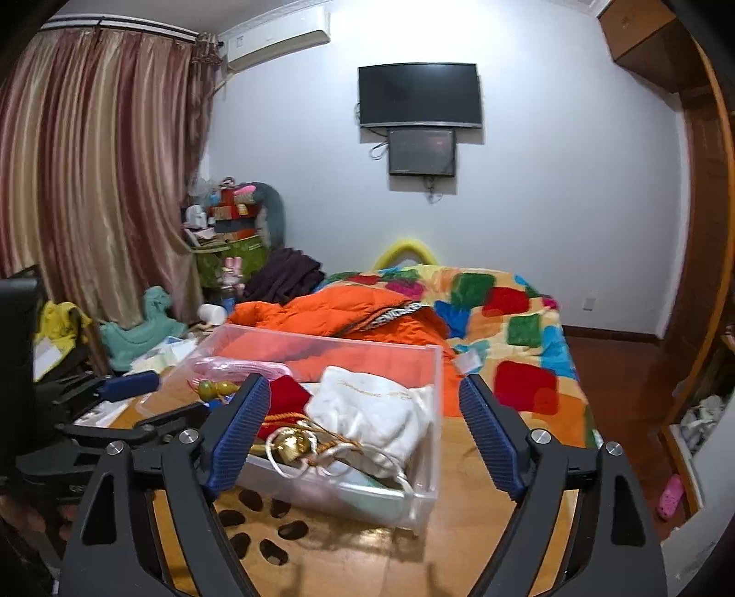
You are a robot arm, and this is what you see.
Say the depth of the spot at (395, 199). Use metres.
=> Approximately 1.67 metres
Judge whether the spot at (237, 183) lies more than 3 metres away from the camera. Return a boolean.
=> False
What depth does the camera see the spot at (369, 321) at, in metres?
=> Approximately 0.43 metres
Camera distance of the spot at (472, 117), in metres?
=> Approximately 1.27 metres
Say the depth of the spot at (426, 214). Use metres.
=> Approximately 1.65 metres
How much distance lies between the spot at (472, 117) and the spot at (369, 321), point to point, in metres?
=> Approximately 1.52 metres
how far apart the spot at (426, 214) and the spot at (237, 183)
Use metres.
=> Approximately 1.44 metres
